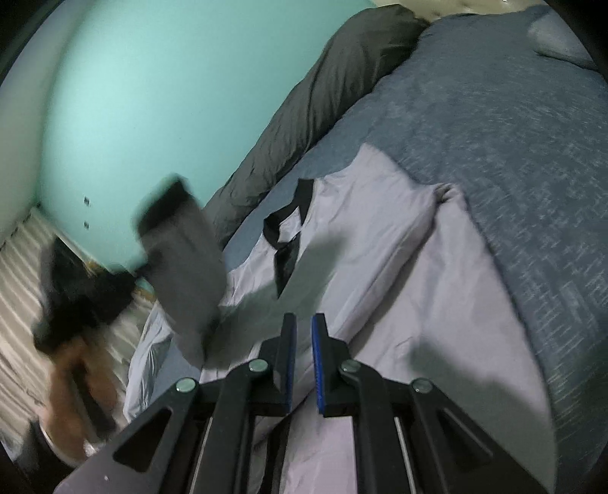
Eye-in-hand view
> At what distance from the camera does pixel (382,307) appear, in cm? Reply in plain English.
From where the picture was taken, pixel (382,307) is about 20 centimetres away.
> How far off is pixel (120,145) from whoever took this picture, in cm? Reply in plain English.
Pixel (120,145) sits 99 centimetres from the camera.
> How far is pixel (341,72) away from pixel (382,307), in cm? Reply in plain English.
Straight-line distance, pixel (341,72) to pixel (382,307): 83 centimetres.
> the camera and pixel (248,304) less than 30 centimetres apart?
no
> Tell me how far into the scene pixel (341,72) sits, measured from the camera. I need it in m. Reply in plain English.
From the lens, pixel (341,72) is about 0.63 metres away.
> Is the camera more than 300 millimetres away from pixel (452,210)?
no
